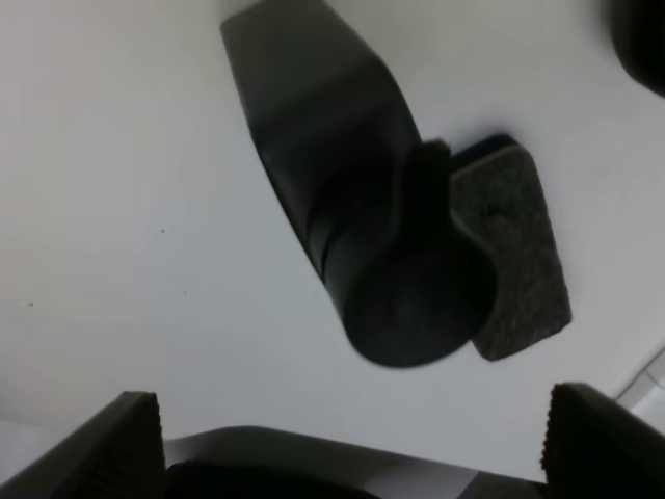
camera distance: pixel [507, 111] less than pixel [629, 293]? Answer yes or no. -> Yes.
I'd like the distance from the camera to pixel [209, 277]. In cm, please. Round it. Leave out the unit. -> 28
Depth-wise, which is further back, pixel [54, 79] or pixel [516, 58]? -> pixel [516, 58]
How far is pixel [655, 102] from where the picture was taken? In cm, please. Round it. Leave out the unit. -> 29
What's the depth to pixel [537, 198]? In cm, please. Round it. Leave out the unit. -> 28
